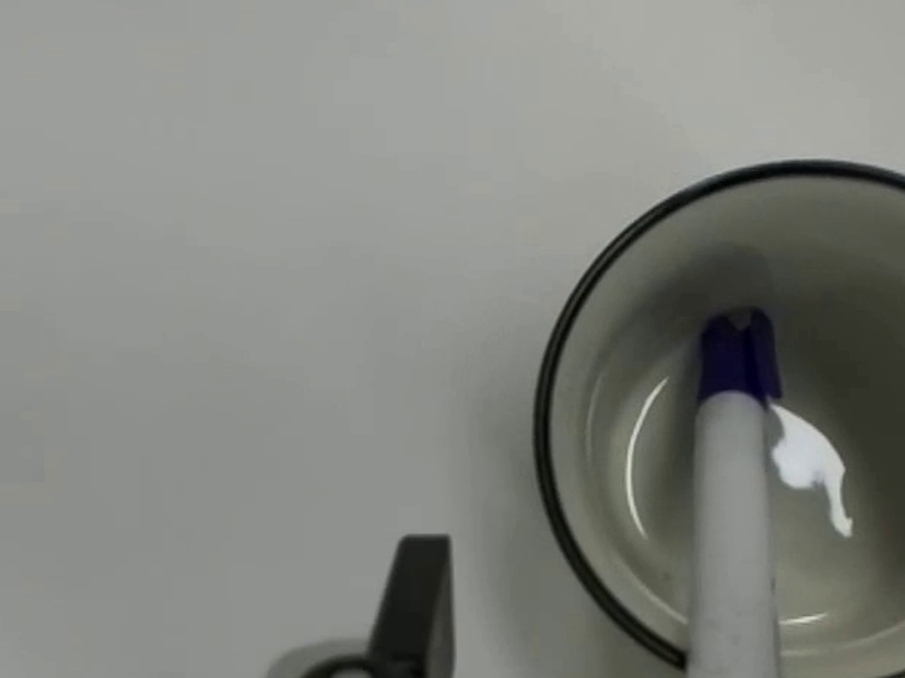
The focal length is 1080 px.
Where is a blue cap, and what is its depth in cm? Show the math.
Location: (739, 345)
Opposite edges: (702, 355), (774, 355)
Apparent size = 774 - 702 = 72 px
True size ≈ 1.6 cm
Depth = focal length · true size / apparent size = 1080 · 1.6 / 72 = 24.0 cm
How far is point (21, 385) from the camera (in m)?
0.293
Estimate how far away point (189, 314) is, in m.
0.291
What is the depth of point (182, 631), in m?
0.279
